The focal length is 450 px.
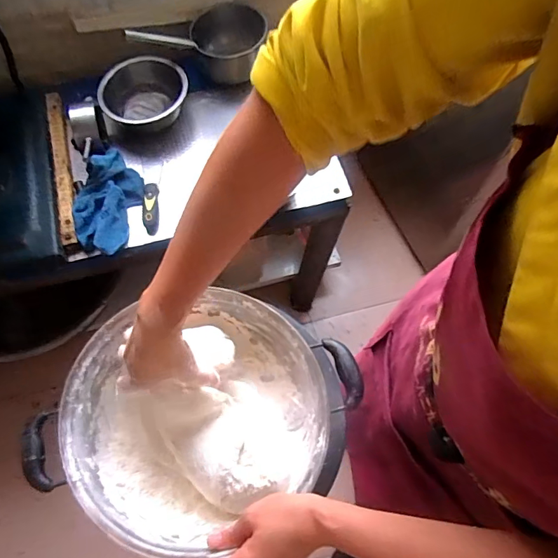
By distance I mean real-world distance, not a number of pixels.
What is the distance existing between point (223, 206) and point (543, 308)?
20.8 centimetres

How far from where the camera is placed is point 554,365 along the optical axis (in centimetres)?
20.3

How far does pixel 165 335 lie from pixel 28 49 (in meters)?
0.985

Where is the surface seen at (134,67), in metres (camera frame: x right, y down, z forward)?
(-0.311, -0.447, 0.966)

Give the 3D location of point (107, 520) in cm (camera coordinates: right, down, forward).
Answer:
(-16.3, 23.0, 39.7)

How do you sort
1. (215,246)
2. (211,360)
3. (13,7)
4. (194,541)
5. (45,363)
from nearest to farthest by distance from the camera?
(215,246)
(194,541)
(211,360)
(13,7)
(45,363)

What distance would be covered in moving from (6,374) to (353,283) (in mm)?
1039

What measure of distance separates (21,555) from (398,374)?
105.5cm

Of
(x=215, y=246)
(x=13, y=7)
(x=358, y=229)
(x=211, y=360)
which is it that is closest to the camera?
(x=215, y=246)

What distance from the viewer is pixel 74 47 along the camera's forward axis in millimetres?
1051

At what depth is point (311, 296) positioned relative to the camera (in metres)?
1.324

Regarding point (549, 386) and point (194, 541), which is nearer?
point (549, 386)

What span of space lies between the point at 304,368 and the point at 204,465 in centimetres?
14.6

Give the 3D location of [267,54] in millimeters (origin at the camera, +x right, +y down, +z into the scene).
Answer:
(-8, -134, 283)

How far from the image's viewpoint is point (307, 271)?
4.223 ft

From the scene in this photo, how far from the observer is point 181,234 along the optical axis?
337 mm

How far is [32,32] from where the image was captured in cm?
98.2

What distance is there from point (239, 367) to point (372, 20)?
1.314 feet

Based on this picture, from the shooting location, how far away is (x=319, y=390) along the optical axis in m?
0.462

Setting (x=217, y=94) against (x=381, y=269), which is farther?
(x=381, y=269)

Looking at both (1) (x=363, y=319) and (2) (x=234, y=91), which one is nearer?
(2) (x=234, y=91)

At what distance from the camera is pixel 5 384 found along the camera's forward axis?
1.170 meters

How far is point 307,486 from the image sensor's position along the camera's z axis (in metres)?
0.420
